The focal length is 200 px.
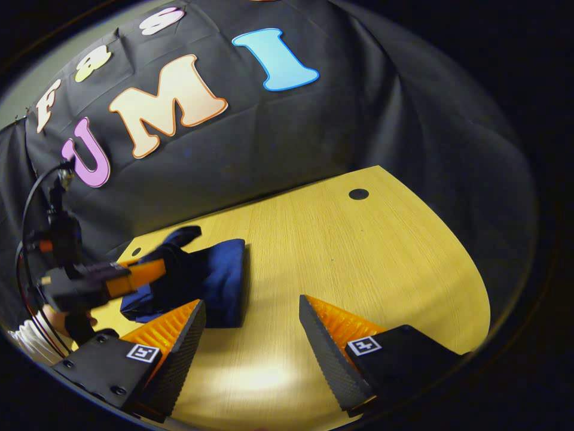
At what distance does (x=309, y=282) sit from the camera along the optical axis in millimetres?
337

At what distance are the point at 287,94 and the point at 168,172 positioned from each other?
1.540 feet

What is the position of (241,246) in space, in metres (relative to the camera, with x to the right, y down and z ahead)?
(-0.106, 0.085, 0.442)

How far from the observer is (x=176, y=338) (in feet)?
0.241

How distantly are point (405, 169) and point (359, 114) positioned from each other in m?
0.305

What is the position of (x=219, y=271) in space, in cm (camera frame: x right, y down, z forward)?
(-13.7, 13.4, 36.8)

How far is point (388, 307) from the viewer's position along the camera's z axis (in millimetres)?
246

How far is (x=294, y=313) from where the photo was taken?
288 mm

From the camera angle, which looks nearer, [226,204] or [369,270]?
[369,270]

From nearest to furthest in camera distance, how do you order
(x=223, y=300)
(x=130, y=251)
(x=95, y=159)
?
(x=223, y=300)
(x=95, y=159)
(x=130, y=251)

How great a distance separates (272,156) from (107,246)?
3.282 feet

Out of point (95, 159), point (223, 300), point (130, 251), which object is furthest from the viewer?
point (130, 251)

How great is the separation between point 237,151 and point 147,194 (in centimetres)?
39.0

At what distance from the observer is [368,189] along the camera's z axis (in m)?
0.525

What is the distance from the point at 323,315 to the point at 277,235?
368 mm

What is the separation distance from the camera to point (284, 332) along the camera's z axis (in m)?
0.263

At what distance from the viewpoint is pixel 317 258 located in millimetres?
380

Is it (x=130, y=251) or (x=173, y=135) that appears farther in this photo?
(x=130, y=251)

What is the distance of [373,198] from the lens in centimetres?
48.3

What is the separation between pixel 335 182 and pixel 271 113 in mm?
311

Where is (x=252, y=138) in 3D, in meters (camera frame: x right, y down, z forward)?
(-0.094, -0.258, 0.517)

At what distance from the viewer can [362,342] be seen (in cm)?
7.1

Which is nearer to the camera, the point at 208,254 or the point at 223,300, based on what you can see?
the point at 223,300
